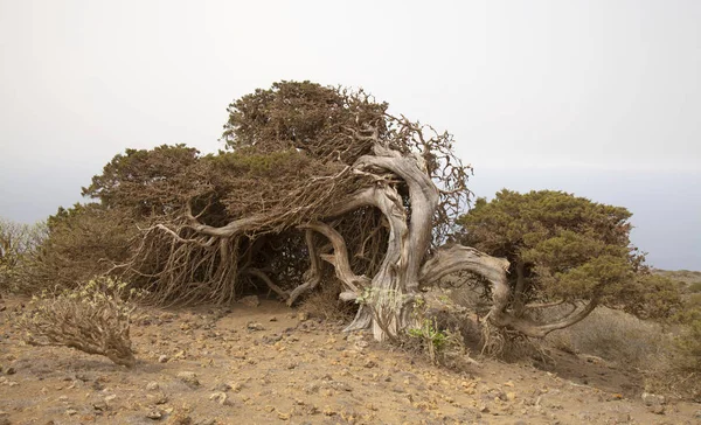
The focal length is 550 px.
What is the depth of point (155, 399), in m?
4.82
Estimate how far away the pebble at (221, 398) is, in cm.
497.9
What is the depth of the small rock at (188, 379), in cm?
561.1
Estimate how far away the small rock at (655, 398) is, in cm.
693.4
